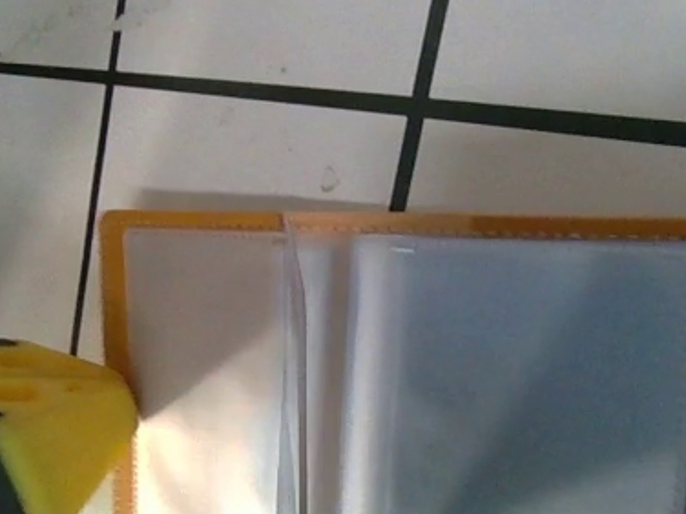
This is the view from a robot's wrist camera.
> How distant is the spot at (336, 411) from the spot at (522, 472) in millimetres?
roughly 40 millimeters
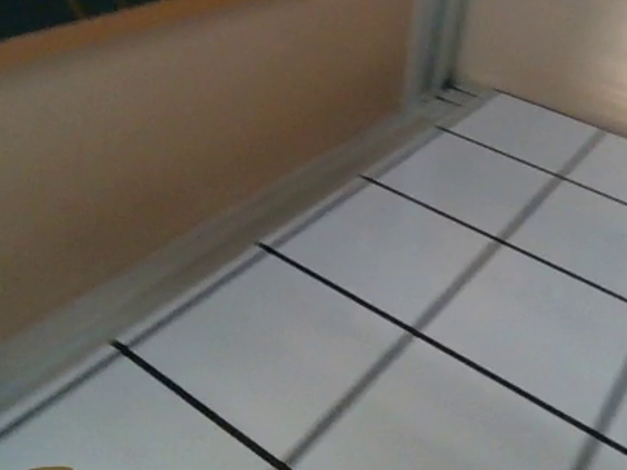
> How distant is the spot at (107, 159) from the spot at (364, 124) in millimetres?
roughly 259 millimeters
